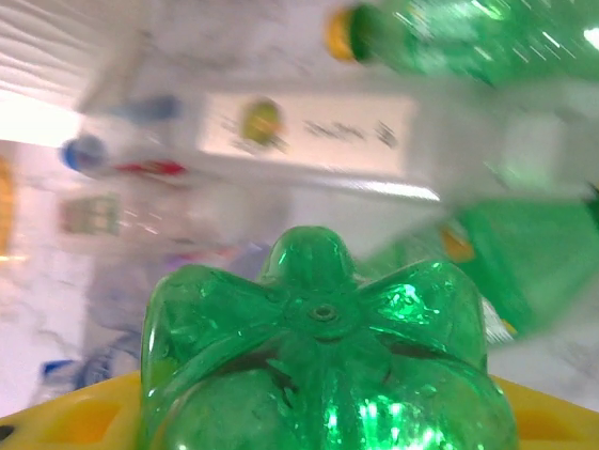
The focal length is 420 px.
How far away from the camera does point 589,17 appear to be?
0.142 m

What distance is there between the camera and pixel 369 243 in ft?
0.798

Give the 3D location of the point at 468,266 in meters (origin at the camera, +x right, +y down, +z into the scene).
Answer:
(0.063, 0.016, 0.155)

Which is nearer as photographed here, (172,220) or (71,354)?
(172,220)

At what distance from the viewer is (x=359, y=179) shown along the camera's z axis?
188mm

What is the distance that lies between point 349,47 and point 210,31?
0.152 meters

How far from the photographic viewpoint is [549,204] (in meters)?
0.161

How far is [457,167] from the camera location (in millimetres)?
167

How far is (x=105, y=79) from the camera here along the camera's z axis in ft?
1.195

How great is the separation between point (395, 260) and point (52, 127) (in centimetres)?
34.2

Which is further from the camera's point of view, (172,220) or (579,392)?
(172,220)

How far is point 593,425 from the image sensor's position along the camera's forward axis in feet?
0.207

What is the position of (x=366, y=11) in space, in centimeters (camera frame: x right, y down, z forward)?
(3.5, -11.2, 21.9)

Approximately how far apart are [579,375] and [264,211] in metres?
0.198

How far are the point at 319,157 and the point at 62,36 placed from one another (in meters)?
0.252

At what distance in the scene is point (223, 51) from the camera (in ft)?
1.043

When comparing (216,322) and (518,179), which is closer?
(216,322)
